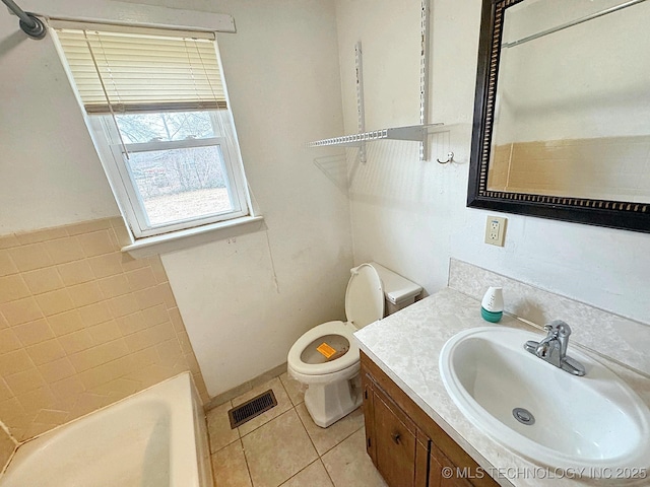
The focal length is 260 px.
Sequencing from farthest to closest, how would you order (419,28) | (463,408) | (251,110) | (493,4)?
(251,110)
(419,28)
(493,4)
(463,408)

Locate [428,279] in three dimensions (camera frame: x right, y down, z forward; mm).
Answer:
(533, 187, 1344)

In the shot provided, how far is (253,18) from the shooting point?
1.24 m

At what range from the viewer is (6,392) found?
114 centimetres

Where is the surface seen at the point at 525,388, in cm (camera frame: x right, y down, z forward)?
(64, 46, 83)

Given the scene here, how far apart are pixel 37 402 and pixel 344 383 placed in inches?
59.0

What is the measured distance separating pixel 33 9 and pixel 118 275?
3.39 feet

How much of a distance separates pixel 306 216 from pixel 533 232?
3.68 feet

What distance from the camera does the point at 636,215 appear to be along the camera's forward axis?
2.18ft

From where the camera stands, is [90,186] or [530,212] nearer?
[530,212]

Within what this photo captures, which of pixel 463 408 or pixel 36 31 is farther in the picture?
pixel 36 31

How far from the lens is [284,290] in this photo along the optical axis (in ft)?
5.57

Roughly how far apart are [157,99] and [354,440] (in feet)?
6.44

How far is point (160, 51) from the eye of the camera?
3.78ft

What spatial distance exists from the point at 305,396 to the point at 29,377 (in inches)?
52.5

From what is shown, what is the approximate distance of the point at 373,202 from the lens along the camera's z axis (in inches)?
61.2

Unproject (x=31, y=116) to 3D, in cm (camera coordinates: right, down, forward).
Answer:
(-111, -48, 98)

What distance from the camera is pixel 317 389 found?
4.87 feet

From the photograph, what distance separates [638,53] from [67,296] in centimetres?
207

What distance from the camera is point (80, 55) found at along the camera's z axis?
3.40 ft

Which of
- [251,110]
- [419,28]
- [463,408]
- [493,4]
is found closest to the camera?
[463,408]

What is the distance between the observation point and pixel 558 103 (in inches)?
29.8
